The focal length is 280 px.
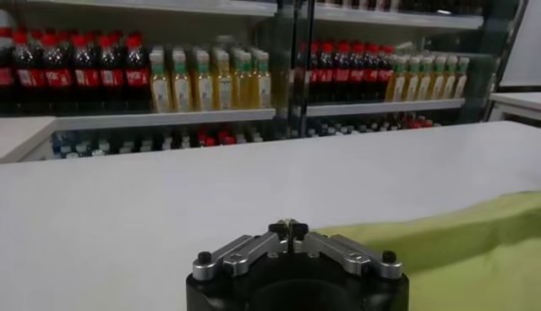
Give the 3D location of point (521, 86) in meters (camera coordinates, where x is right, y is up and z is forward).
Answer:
(2.209, 0.645, 2.437)

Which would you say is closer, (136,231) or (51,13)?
(136,231)

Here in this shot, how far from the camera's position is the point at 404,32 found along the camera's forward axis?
1.496 m

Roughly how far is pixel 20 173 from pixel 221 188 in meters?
0.291

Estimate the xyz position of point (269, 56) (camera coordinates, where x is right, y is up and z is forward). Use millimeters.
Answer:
(-6, 398, 1071)

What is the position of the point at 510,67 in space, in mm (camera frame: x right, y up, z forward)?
(2015, 776, 2316)

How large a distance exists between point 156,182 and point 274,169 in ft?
0.576

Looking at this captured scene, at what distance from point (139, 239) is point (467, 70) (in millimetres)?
1612

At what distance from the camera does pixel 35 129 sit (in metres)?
0.576

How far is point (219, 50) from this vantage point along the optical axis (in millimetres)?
1023

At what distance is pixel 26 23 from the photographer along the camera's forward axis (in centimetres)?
100.1

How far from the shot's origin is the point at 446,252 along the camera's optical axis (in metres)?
0.264

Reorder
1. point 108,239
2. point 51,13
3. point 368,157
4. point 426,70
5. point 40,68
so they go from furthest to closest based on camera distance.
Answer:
1. point 426,70
2. point 51,13
3. point 40,68
4. point 368,157
5. point 108,239

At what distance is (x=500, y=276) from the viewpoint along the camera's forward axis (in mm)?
253

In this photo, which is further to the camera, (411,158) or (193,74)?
(193,74)

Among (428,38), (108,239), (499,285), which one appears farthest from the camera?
(428,38)

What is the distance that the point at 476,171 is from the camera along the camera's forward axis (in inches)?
18.61

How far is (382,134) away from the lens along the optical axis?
2.011 feet

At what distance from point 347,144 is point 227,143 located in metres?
0.601

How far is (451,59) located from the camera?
1.279 meters

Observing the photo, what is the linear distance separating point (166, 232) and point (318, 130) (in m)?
1.104

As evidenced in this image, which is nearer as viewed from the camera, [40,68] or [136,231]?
[136,231]

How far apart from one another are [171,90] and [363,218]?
0.823m
